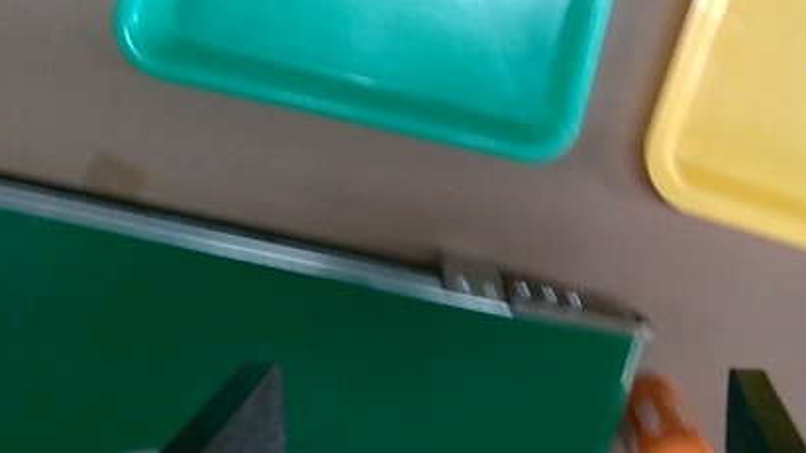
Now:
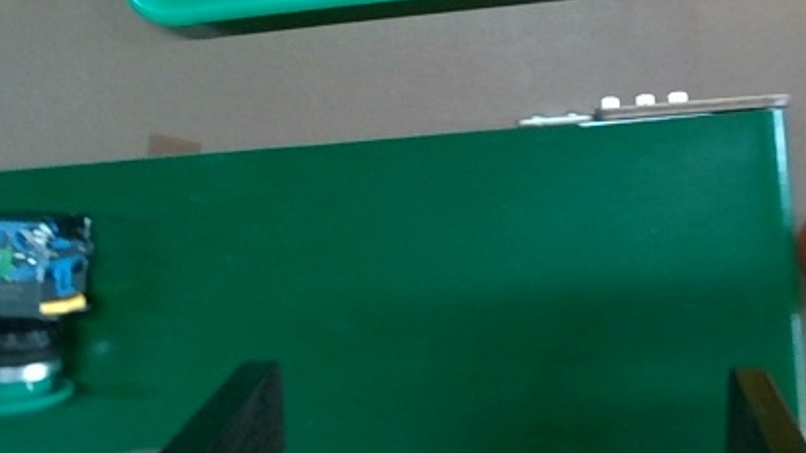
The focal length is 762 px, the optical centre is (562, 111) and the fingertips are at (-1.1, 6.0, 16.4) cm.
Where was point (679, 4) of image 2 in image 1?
[594, 190]
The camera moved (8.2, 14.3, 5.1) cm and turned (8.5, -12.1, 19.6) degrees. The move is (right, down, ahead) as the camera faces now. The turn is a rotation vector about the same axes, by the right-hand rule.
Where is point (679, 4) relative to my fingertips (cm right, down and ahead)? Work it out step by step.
Same point in image 1: (594, 190)
Lens distortion: small
With the camera's turn undone = (594, 190) rotated by (-8.5, 12.1, -19.6) degrees = (806, 265)
Disparity in y = 265 − 4 = 261 px
Pixels from centre = 265 − 111 = 154 px
Depth = (focal length × move down − pixels from centre × move ahead) ÷ disparity = (762 × 14.3 − 154 × 5.1) ÷ 261 = (10896.6 − 785.4) ÷ 261 = 10111.2 ÷ 261 = 38.7 cm
Right of the camera = (x − centre x) × depth ÷ focal length = (679 − 562) × 38.7 ÷ 762 = 5.9 cm
Down from the camera = (y − centre y) × depth ÷ focal length = (4 − 111) × 38.7 ÷ 762 = -5.4 cm
Offset = (right, down, depth) − fingertips = (5.9, -5.4, 38.7) − (-1.1, 6.0, 16.4) = (7.0, -11.4, 22.3) cm
Is that point where the fingertips would close? no
